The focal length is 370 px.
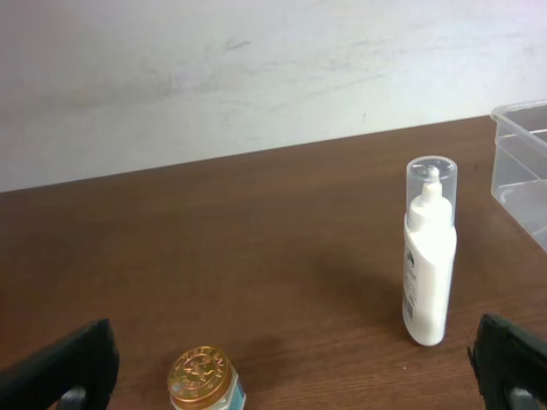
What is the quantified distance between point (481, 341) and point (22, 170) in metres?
0.739

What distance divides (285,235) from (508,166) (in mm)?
245

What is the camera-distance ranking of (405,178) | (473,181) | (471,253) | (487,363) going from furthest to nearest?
1. (405,178)
2. (473,181)
3. (471,253)
4. (487,363)

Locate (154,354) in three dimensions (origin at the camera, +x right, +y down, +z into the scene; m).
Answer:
(-0.098, 0.124, 0.311)

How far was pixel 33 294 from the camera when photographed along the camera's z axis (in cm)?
40.9

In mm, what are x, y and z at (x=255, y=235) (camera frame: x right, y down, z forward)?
(-20, 35, 430)

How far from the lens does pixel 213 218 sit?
0.476 meters

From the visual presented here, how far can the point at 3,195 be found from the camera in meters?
0.657

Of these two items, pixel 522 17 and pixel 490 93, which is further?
pixel 490 93

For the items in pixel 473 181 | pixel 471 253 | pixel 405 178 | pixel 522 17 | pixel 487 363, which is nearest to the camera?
pixel 487 363

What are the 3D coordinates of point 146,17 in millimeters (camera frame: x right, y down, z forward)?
(-178, -264, 531)

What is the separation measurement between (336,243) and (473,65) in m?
0.400

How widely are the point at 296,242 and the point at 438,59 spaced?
38.5 centimetres

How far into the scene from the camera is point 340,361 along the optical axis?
273 millimetres

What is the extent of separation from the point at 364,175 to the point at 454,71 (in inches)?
9.73

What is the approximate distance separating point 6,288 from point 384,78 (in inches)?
22.59

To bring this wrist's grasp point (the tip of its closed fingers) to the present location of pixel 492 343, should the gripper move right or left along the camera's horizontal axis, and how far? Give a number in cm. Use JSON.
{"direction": "right", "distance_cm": 4.6}

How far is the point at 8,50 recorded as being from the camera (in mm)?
553

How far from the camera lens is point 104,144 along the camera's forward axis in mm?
626

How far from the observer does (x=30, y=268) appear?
0.453 metres

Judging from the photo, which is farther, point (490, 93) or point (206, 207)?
point (490, 93)

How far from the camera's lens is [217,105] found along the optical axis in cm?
59.5

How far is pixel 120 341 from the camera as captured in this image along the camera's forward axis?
0.330 meters

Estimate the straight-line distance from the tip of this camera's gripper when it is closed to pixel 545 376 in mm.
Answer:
54

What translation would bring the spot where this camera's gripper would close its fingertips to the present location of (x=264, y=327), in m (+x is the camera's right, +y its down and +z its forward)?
(-0.012, 0.070, 0.220)

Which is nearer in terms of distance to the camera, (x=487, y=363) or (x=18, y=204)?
(x=487, y=363)

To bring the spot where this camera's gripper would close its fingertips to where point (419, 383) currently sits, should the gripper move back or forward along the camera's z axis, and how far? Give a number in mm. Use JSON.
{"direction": "forward", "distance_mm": 152}
